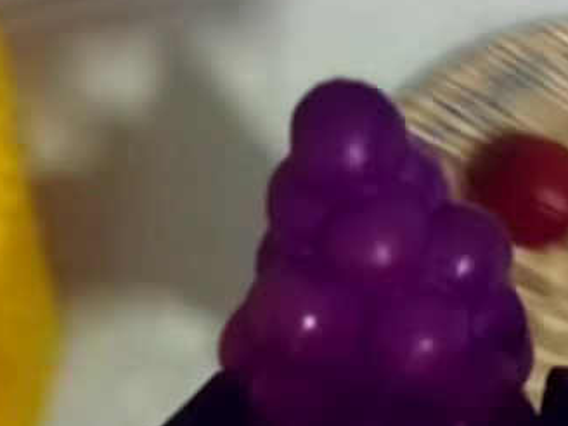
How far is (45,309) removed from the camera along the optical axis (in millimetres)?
234

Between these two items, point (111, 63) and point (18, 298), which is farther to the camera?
point (111, 63)

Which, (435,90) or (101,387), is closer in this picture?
(435,90)

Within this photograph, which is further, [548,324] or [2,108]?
[548,324]

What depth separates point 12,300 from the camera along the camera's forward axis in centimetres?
21.5

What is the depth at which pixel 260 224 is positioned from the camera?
0.316m

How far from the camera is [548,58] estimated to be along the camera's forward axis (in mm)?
292

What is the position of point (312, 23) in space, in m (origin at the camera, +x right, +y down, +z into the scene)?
(0.012, -0.089, 0.305)

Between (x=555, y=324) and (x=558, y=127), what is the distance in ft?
0.329

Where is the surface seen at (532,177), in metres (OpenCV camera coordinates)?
(0.103, -0.016, 0.266)

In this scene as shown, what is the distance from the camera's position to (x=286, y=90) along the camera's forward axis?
308mm

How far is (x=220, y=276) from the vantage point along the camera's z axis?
32.0 cm

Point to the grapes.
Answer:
(385, 329)

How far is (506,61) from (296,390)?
0.732 ft

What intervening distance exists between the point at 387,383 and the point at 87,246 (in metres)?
0.233

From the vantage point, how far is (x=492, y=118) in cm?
29.9

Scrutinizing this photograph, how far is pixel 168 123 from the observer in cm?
31.3

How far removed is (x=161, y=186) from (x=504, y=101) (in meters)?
0.166
